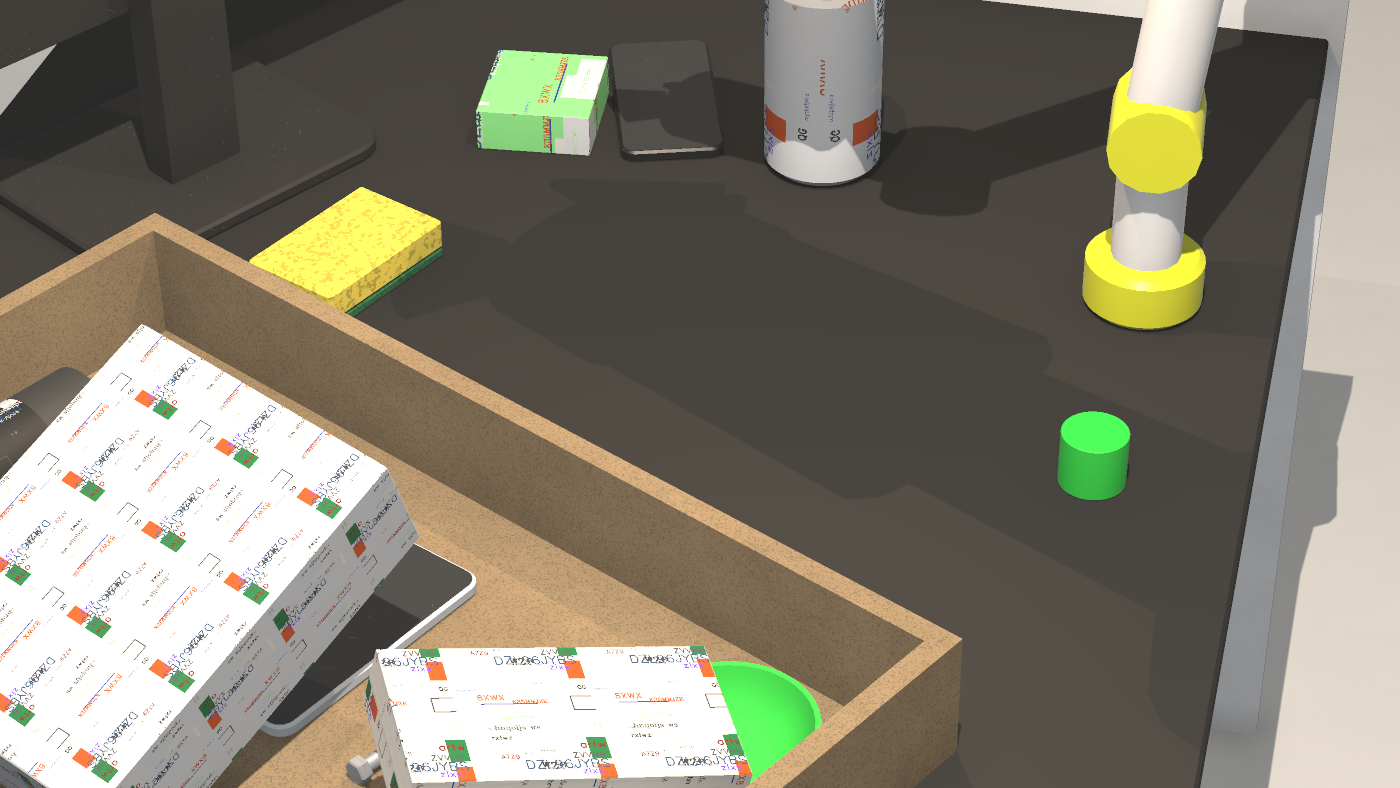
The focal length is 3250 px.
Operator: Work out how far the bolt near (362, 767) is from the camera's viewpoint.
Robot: The range from the camera to the bolt near (362, 767) is 1.63 metres.
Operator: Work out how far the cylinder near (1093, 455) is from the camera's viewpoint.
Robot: The range from the camera to the cylinder near (1093, 455) is 1.81 metres.
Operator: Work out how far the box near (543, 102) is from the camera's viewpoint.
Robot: The range from the camera to the box near (543, 102) is 2.12 metres.
